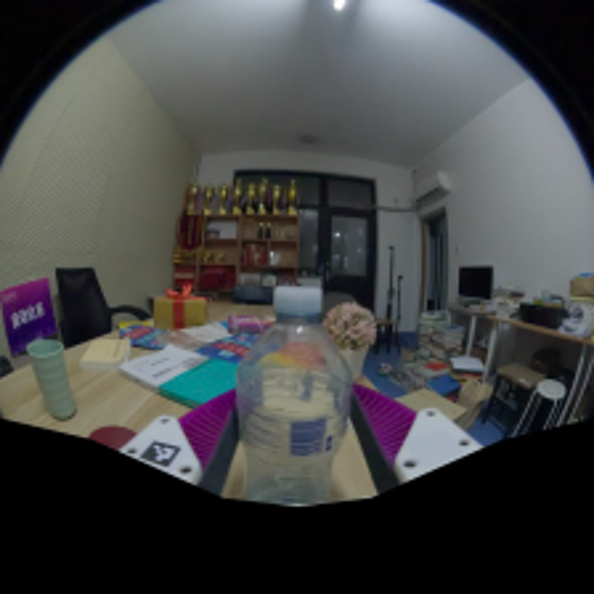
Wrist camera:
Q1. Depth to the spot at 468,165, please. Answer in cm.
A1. 186

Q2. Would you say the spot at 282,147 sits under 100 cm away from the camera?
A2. nope

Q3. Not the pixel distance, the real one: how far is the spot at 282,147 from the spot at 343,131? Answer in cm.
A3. 104

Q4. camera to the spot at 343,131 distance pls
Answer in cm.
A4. 259

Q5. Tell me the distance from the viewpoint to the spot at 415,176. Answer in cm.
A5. 341

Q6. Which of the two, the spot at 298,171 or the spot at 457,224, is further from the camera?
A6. spot at 298,171

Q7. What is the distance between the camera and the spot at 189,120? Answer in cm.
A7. 213

